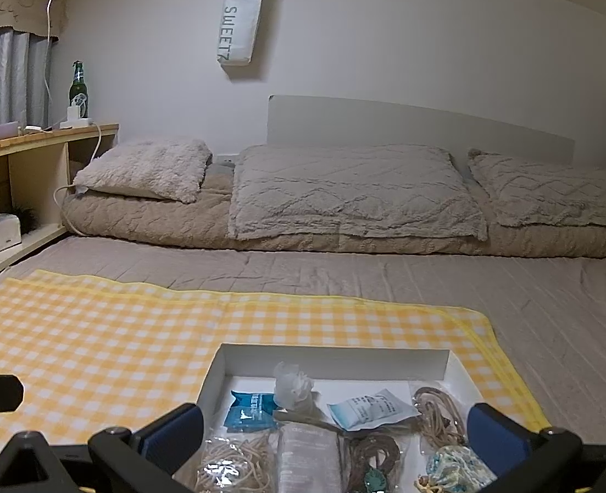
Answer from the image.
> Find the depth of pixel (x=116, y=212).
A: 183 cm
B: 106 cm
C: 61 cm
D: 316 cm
B
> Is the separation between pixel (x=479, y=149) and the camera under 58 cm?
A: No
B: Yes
A
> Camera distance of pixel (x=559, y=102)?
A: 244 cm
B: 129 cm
B
